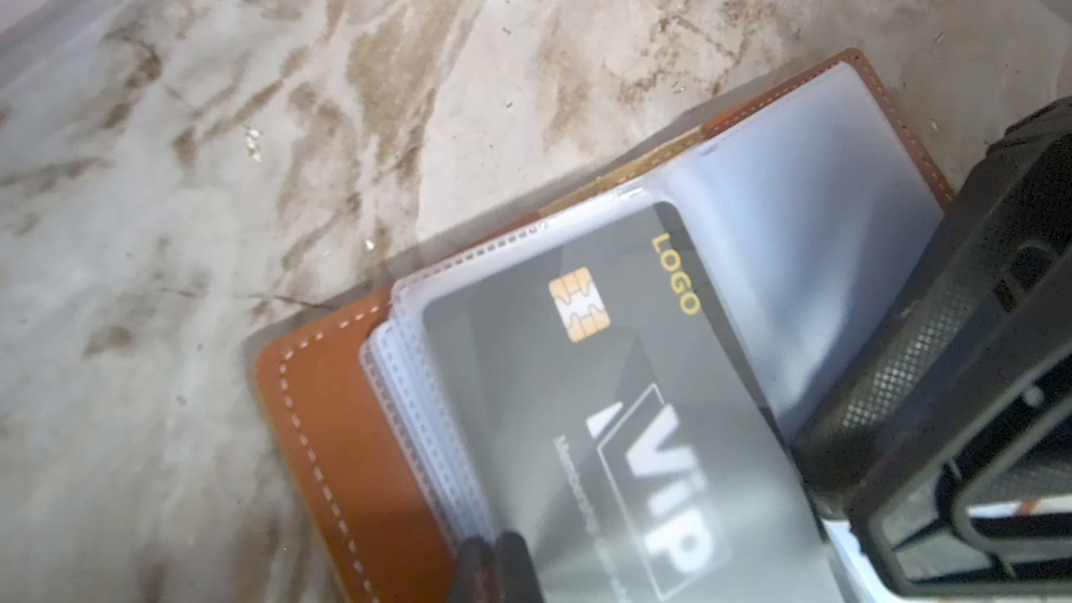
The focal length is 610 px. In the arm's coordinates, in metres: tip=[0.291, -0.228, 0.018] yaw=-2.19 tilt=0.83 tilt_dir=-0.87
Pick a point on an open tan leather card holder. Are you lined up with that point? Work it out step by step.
Open tan leather card holder: at (330, 411)
Spot straight below the gripper: (470, 572)
Offset right in the image ≈ -0.025 m
Offset up in the image ≈ 0.024 m
Image right, in the arm's axes = (cos(yaw), sin(yaw)) = (cos(-2.19), sin(-2.19)) = (-0.580, -0.814)
Image up, in the arm's axes = (-sin(yaw), cos(yaw)) = (0.814, -0.580)
Move = offset right × image right + offset up × image up = -0.025 × (-0.580, -0.814) + 0.024 × (0.814, -0.580) = (0.034, 0.006) m
Target = tip + move = (0.291, -0.228) + (0.034, 0.006) = (0.325, -0.222) m
Distance to move = √(0.034² + 0.006²) = 0.035 m
Lined up (within 0.02 m)? 0.035 ≥ 0.02, so no
